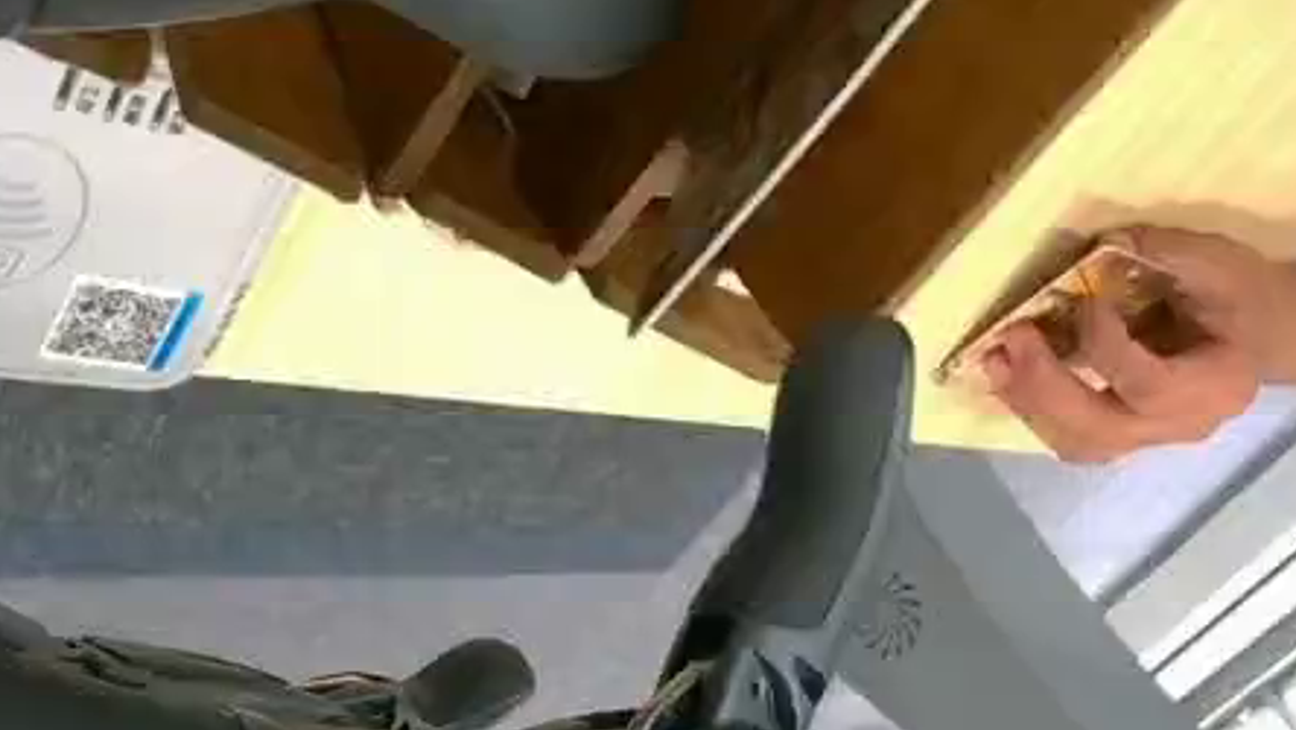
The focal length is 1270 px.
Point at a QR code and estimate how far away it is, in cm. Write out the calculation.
Location: (121, 319)
Opposite edges: (58, 315), (179, 335)
Size in the image = √((179 - 58)² + (335 - 315)²) = 123 px
True size ≈ 2.3 cm
Depth = focal length × true size / size in the image = 1270 × 2.3 / 123 = 23.7 cm
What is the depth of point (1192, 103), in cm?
42.6
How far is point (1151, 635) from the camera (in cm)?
329.9
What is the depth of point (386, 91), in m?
0.151
